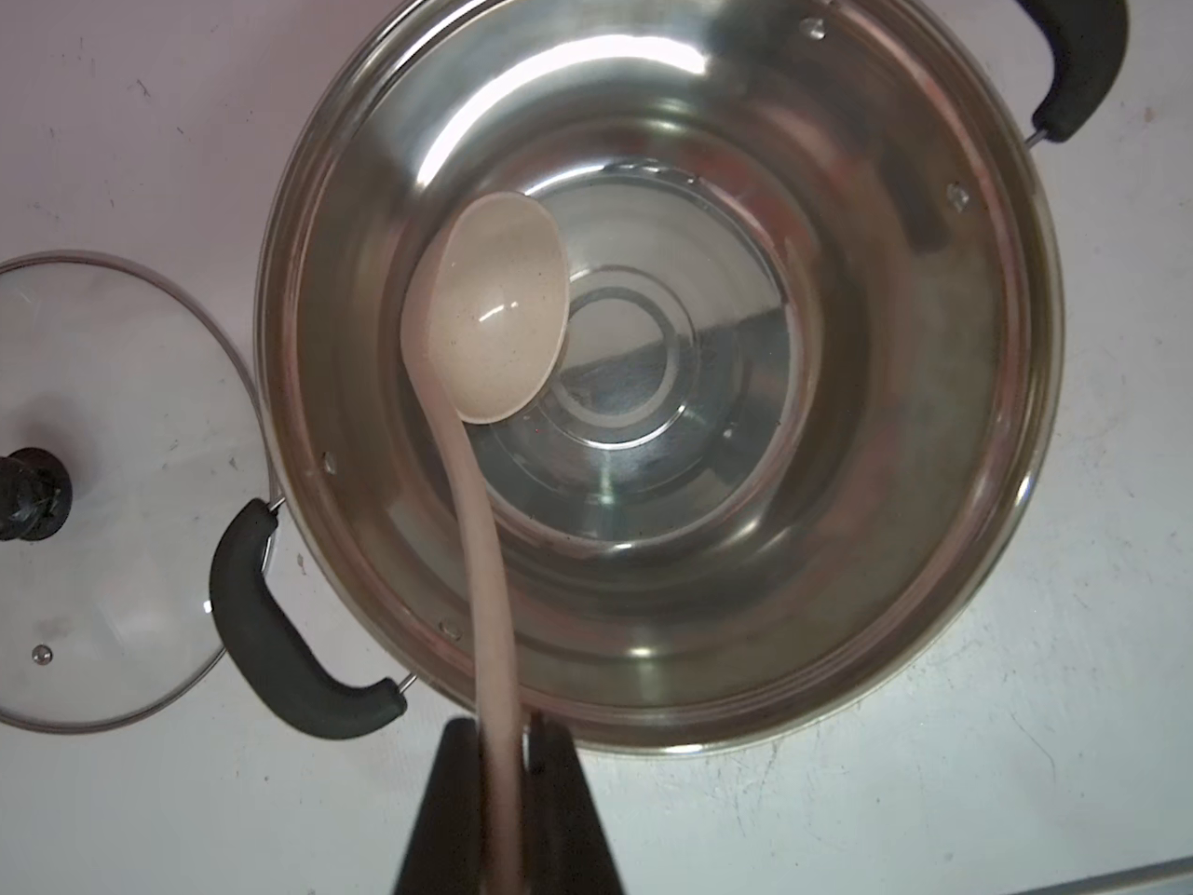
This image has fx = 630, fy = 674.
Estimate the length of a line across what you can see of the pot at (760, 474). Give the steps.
Actual span ≈ 26.8 cm
Edges: (273, 209), (1060, 361)
Apparent span = sqrt((1060 - 273)^2 + (361 - 209)^2) = 802 px
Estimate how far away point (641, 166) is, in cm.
30.5
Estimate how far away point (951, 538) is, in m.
0.212
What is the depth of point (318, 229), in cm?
23.2
